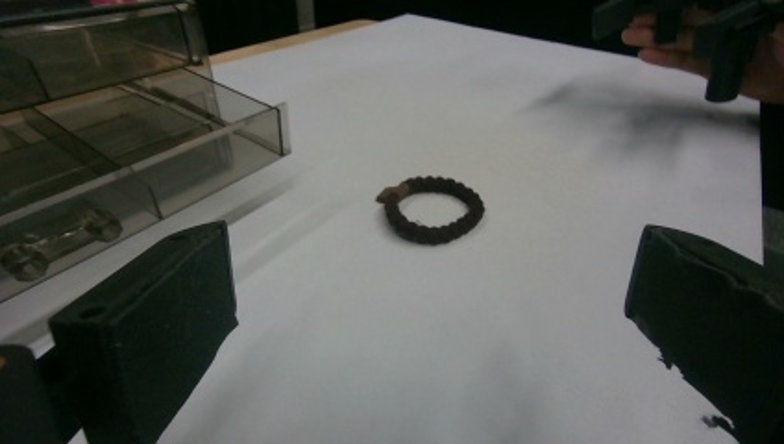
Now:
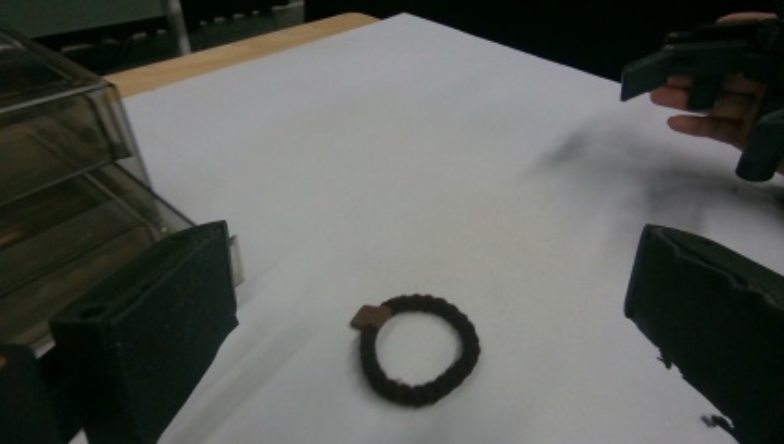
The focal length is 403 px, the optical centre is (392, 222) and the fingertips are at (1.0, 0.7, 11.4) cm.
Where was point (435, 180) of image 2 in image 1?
[441, 115]
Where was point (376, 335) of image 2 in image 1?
[398, 203]
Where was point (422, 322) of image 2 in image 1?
[436, 198]
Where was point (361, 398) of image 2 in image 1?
[387, 240]
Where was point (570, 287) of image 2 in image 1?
[563, 178]
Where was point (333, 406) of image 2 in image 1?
[365, 244]
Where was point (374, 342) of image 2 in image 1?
[397, 203]
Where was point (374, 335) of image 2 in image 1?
[397, 202]
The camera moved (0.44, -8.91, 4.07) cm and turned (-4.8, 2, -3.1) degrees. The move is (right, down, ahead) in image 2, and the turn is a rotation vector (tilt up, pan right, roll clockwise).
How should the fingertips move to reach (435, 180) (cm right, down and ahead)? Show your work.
Same point in image 1: (441, 115)
Lens distortion: small
With the camera's turn undone = (441, 115) rotated by (4.8, -2, 3.1) degrees = (435, 81)
Disparity in y = 81 - 180 = -99 px
Pixels from centre = 81 - 222 = -141 px
Depth = (focal length * move down - pixels from centre * move ahead) / disparity = (403 * (-8.91) - (-141) * 4.07) / (-99) = (-3590.73 - (-573.87)) / (-99) = -3016.86 / (-99) = 30.5 cm
Right of the camera = (x - centre x) * depth / focal length = (435 - 392) * 30.5 / 403 = 3.3 cm
Down from the camera = (y - centre y) * depth / focal length = (180 - 222) * 30.5 / 403 = -3.2 cm
Offset = (right, down, depth) - fingertips = (3.3, -3.2, 30.5) - (1.0, 0.7, 11.4) = (2.3, -3.9, 19.1) cm
If I closed now, would that point be between the fingertips? no
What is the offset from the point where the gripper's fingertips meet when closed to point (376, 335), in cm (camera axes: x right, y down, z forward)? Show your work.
Same point in image 1: (398, 203)
Lens distortion: small
With the camera's turn undone = (398, 203) rotated by (4.8, -2, 3.1) degrees = (386, 169)
Disparity in y = 169 - 335 = -166 px
Pixels from centre = 169 - 222 = -53 px
Depth = (focal length * move down - pixels from centre * move ahead) / disparity = (403 * (-8.91) - (-53) * 4.07) / (-166) = (-3590.73 - (-215.71)) / (-166) = -3375.02 / (-166) = 20.3 cm
Right of the camera = (x - centre x) * depth / focal length = (376 - 392) * 20.3 / 403 = -0.8 cm
Down from the camera = (y - centre y) * depth / focal length = (335 - 222) * 20.3 / 403 = 5.7 cm
Offset = (right, down, depth) - fingertips = (-0.8, 5.7, 20.3) - (1.0, 0.7, 11.4) = (-1.8, 5.0, 8.9) cm
If I closed now, would that point be between the fingertips? no
